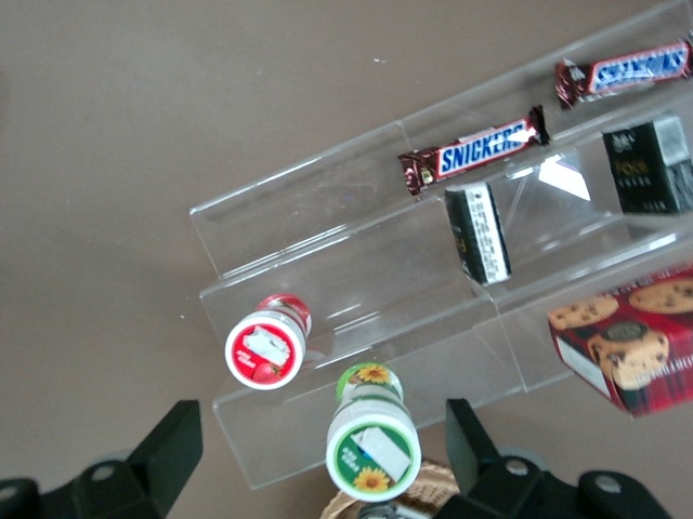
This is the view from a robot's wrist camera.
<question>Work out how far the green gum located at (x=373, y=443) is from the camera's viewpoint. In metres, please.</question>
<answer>0.233 m</answer>
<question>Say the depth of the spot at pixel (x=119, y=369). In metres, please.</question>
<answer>0.478 m</answer>
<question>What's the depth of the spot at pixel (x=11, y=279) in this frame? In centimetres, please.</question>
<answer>46.5 cm</answer>
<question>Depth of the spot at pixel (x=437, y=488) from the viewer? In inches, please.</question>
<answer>17.5 in</answer>
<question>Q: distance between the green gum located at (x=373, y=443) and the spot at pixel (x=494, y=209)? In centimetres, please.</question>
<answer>18.5 cm</answer>
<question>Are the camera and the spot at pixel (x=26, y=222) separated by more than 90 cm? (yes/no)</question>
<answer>no</answer>
